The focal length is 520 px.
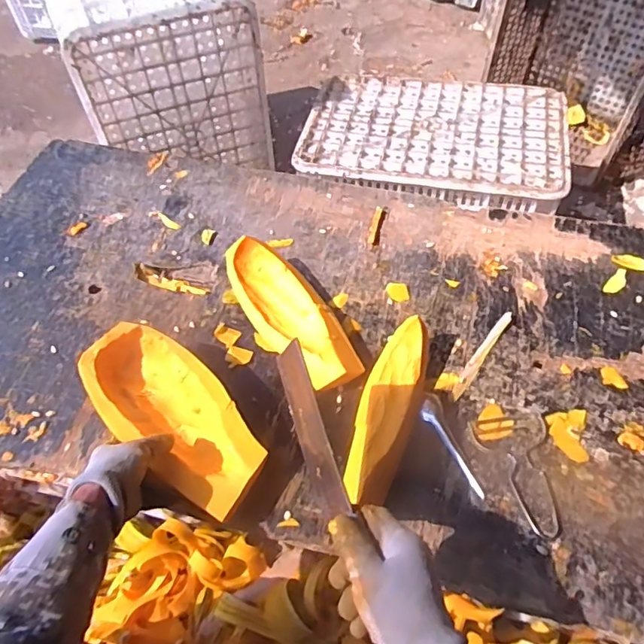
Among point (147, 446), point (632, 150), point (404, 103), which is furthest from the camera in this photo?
point (632, 150)

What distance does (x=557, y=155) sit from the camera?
0.976m

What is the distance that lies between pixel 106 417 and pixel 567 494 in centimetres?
54.8

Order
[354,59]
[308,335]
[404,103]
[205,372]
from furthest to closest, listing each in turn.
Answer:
[354,59]
[404,103]
[308,335]
[205,372]

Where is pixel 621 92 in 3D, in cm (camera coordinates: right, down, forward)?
(79.7, -61.3, 138.0)

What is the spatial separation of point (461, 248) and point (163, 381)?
50.4 cm

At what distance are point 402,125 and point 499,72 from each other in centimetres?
46.7

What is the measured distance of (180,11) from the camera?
94.2cm

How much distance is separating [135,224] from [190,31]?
0.381 metres

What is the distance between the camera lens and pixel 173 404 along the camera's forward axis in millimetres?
684

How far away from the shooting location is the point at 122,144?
3.529ft

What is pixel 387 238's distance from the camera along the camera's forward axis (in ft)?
2.848

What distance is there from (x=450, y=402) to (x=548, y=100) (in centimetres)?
75.2

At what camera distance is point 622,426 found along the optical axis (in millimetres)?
651

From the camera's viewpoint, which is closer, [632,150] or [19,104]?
[632,150]

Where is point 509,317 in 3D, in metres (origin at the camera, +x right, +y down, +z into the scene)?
(0.272, -0.006, 0.749)

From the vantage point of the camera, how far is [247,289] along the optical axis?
0.780 m

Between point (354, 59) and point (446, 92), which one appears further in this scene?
point (354, 59)

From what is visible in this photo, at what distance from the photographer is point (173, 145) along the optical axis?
1.124m

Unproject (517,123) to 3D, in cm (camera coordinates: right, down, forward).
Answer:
(39.4, -39.9, 104.1)

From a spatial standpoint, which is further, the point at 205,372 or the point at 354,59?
the point at 354,59

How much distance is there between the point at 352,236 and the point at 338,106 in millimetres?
420

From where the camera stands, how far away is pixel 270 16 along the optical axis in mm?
1962
